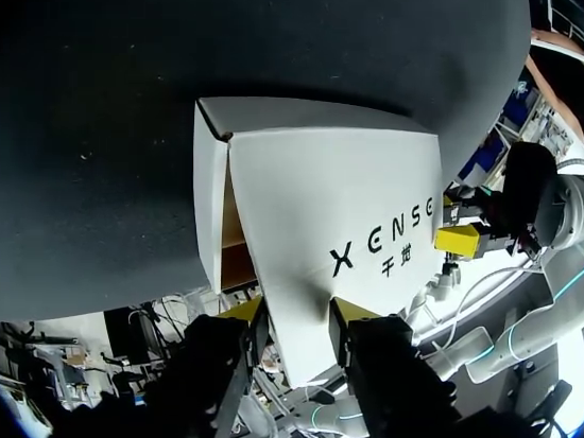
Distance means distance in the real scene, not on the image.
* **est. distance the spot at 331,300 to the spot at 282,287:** 33 mm.
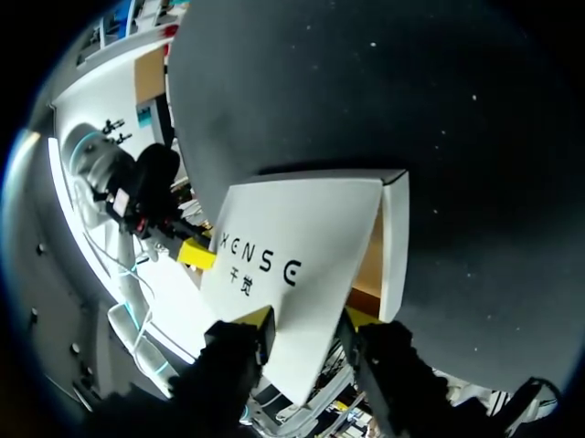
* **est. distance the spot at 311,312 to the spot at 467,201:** 121 mm.
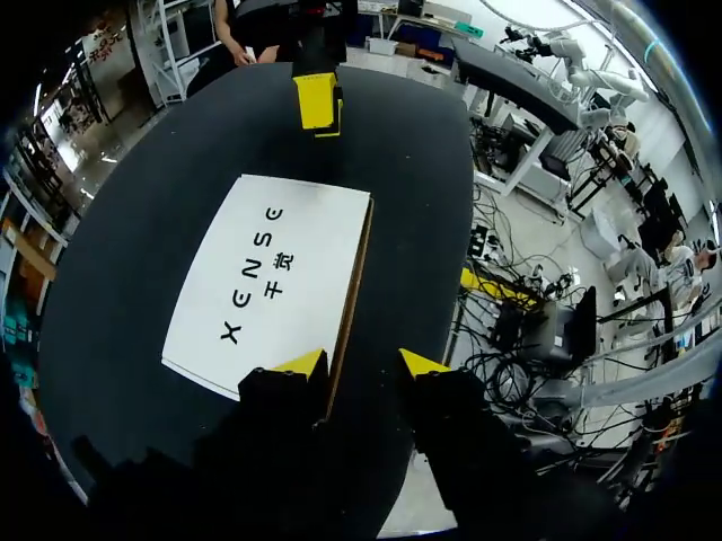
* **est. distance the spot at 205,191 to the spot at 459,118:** 462 mm.
